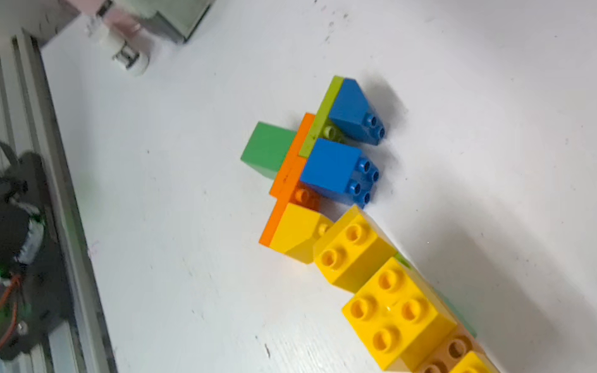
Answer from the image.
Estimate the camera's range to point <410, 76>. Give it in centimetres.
Approx. 32.6 centimetres
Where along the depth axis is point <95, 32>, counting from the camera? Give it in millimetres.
Approx. 497 millimetres
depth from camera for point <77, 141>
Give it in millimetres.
Approx. 520 millimetres
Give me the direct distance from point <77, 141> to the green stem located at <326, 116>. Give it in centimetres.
Approx. 31.8 centimetres
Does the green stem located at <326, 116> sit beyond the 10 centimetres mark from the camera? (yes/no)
Yes
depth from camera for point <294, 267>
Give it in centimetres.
Approx. 32.0 centimetres
